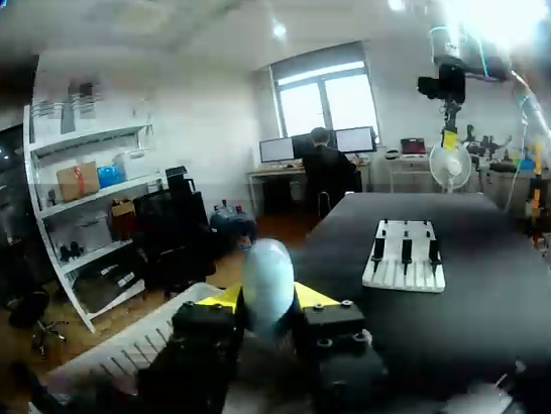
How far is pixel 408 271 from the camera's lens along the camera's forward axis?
0.324 metres

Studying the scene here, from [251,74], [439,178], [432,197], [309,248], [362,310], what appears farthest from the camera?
[251,74]

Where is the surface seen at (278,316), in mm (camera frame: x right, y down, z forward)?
(1, 48, 85)

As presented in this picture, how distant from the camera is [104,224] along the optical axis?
1.182m

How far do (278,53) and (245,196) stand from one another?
2295 mm

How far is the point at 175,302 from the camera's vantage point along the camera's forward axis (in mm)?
249

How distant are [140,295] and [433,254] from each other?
198.7cm

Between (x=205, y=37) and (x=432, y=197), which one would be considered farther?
(x=205, y=37)

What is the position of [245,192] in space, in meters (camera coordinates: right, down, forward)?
(-0.441, -0.217, 3.134)

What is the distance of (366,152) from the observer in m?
2.442

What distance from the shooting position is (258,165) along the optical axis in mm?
3398

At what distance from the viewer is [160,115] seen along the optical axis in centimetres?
197.7

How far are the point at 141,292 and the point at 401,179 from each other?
9.844 feet

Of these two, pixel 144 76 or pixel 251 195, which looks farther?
pixel 251 195

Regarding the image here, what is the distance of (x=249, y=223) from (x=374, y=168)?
1860 millimetres

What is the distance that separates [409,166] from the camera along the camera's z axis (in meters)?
2.135

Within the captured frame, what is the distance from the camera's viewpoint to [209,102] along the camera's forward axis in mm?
2538

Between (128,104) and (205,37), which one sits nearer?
(128,104)

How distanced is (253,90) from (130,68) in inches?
86.94

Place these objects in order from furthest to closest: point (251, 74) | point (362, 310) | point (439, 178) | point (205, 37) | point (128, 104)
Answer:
1. point (251, 74)
2. point (205, 37)
3. point (128, 104)
4. point (439, 178)
5. point (362, 310)

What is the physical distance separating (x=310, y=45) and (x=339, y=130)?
4.658 ft

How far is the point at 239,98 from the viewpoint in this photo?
300.9 cm

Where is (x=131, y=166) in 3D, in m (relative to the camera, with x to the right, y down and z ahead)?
(-1.138, -0.324, 1.386)
